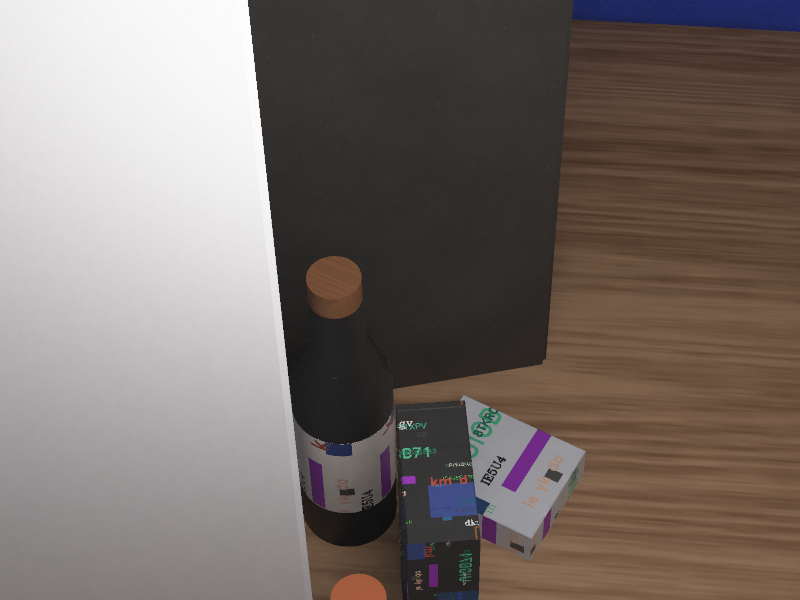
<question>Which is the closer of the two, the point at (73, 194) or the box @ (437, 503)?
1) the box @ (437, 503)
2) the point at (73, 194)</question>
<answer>2</answer>
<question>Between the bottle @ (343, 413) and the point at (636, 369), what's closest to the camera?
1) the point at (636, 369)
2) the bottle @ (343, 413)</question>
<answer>2</answer>
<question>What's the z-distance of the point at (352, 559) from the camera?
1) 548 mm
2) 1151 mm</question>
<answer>2</answer>
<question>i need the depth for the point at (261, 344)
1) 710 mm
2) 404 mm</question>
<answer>1</answer>
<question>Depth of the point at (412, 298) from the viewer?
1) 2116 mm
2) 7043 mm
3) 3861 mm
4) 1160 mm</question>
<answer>4</answer>
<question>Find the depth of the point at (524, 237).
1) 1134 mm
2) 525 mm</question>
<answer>1</answer>
